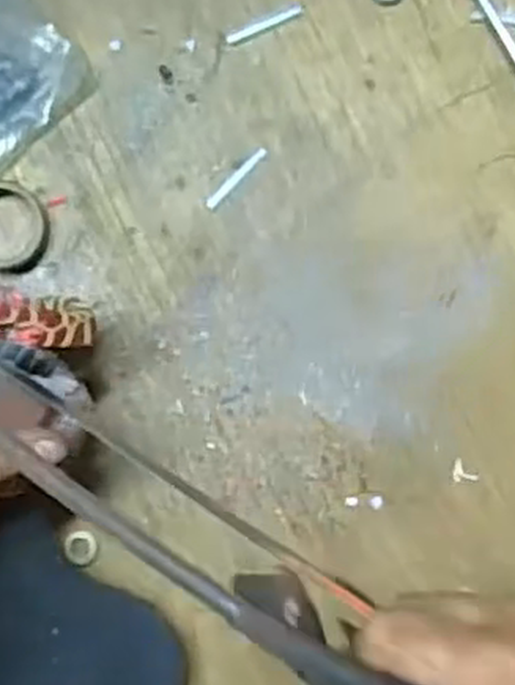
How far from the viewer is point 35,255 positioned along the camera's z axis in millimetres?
506

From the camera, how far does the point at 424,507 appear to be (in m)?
0.51

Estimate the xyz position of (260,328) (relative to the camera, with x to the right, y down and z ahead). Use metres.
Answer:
(0.002, -0.008, 0.513)

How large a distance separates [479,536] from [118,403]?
0.21 meters

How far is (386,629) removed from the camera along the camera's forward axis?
29.5 centimetres

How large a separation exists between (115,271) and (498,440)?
8.96 inches

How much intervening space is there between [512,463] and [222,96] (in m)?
0.26

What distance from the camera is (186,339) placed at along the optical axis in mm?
511

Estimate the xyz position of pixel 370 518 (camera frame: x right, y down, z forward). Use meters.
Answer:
(0.061, 0.095, 0.510)

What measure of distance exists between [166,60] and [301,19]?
0.256 feet

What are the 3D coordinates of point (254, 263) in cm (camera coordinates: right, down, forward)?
(-0.2, -4.3, 51.4)

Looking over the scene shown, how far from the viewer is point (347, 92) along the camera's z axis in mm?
517

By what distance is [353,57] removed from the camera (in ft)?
1.70

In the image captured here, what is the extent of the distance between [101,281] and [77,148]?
0.07m

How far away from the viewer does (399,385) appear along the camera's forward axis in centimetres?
51.3

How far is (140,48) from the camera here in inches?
20.22

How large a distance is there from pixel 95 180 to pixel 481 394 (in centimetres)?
24.0

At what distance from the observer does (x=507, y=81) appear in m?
0.52
